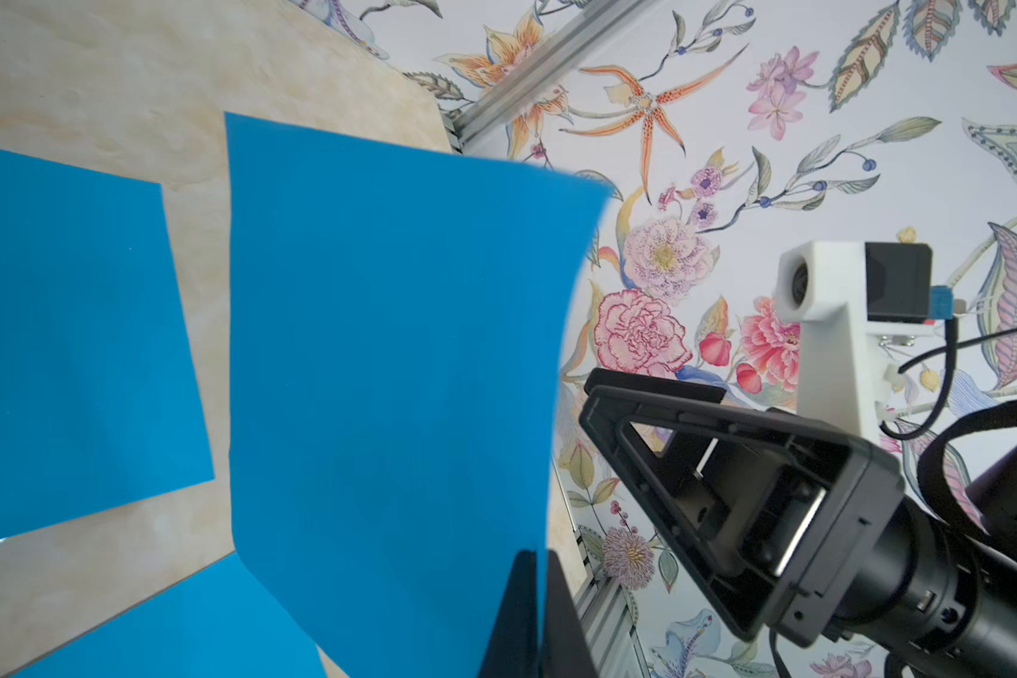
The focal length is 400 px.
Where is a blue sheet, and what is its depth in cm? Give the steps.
Position in the image: (89, 429)
Opposite edges: (93, 172), (93, 512)
Span in the image = 512 - 172 = 340 px
True span ~ 19.0 cm
Distance from the camera = focal length * true span / span in the image = 400 * 19.0 / 340 = 22.4 cm
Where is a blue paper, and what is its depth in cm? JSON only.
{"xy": [407, 259], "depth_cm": 9.4}
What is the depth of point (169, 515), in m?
0.227
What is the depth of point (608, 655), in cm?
54.3
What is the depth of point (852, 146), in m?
0.457
